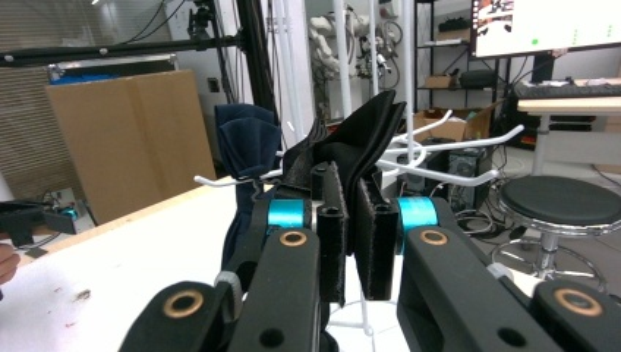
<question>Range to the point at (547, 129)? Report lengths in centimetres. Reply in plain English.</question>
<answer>146 cm or so.</answer>
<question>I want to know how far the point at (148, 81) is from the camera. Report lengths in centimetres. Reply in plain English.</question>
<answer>I'd say 182 cm.</answer>
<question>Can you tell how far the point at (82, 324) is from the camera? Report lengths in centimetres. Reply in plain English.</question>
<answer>I'd say 38 cm.</answer>
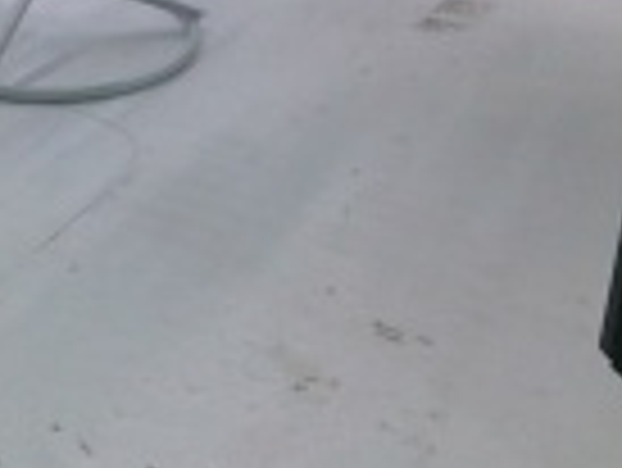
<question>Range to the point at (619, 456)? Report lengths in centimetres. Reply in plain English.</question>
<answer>26 cm or so.</answer>
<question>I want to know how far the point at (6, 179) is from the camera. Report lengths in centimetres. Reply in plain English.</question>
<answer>I'd say 32 cm.</answer>
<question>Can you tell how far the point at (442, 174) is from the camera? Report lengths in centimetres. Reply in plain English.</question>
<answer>I'd say 36 cm.</answer>
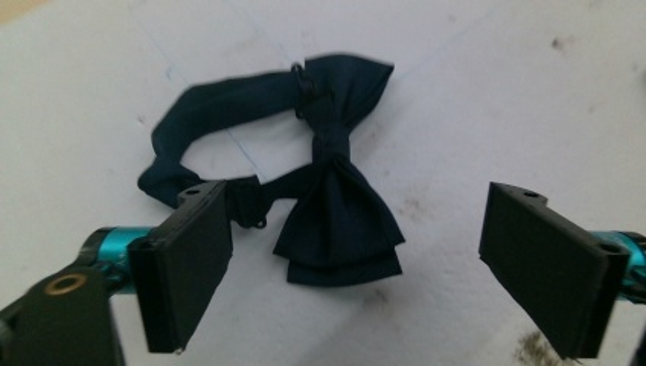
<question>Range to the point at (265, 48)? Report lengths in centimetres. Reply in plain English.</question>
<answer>20 cm or so.</answer>
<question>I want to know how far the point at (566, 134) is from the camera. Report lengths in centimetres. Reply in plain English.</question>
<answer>I'd say 16 cm.</answer>
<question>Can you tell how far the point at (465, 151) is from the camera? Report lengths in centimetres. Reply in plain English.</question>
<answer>I'd say 16 cm.</answer>
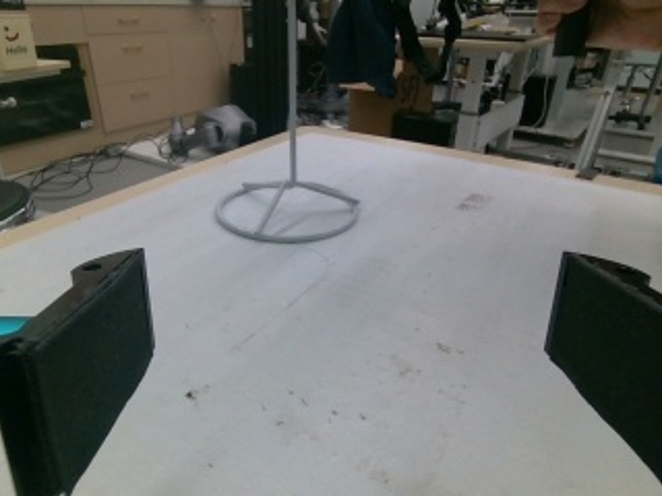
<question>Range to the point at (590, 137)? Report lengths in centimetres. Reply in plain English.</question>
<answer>219 cm or so.</answer>
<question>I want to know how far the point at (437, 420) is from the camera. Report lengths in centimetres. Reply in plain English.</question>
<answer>I'd say 22 cm.</answer>
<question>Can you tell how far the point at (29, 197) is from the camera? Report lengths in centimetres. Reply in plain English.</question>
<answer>I'd say 101 cm.</answer>
